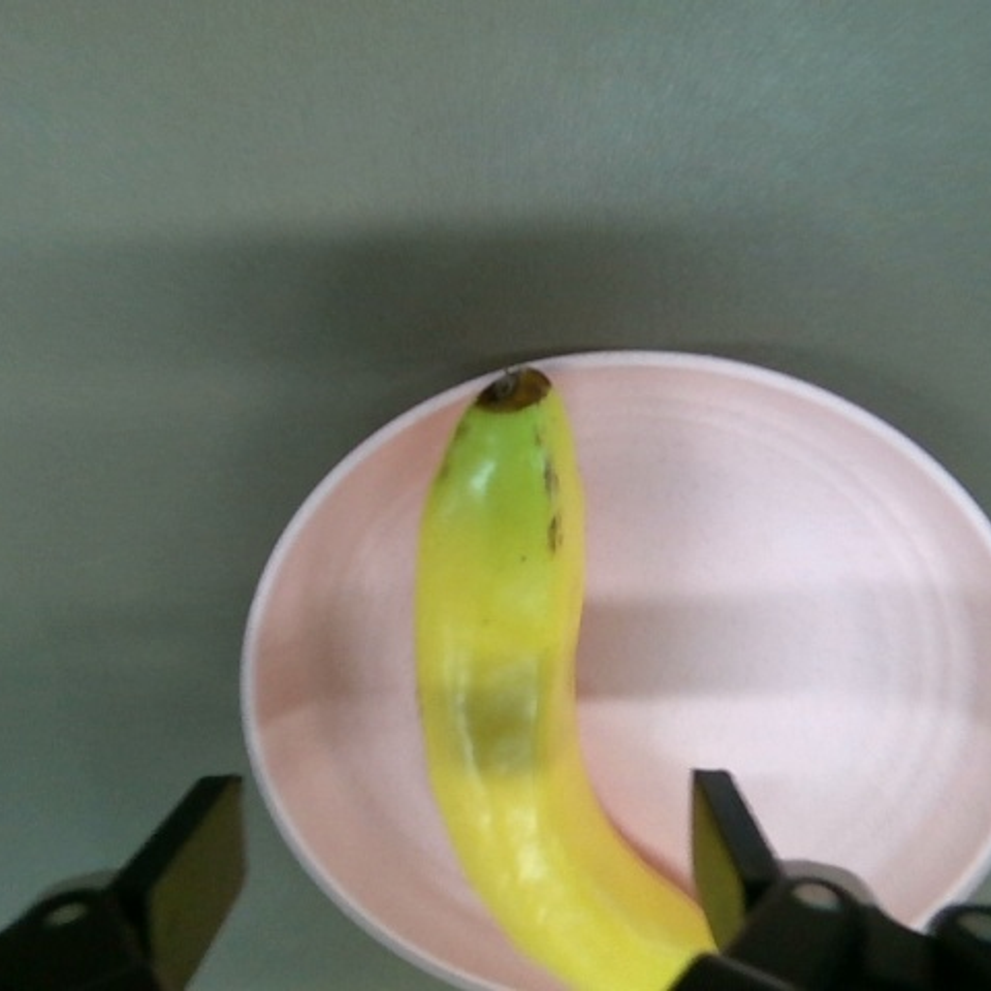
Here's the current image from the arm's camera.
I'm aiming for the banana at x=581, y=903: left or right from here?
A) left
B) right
B
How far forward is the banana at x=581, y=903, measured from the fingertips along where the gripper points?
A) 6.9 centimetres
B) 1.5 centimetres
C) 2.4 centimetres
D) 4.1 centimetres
D
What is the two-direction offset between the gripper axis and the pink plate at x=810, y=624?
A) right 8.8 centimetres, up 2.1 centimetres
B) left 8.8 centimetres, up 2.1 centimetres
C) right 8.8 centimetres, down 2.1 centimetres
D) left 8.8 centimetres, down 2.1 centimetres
A
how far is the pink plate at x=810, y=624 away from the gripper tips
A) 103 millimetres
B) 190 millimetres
A
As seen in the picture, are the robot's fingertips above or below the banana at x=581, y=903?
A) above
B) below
A
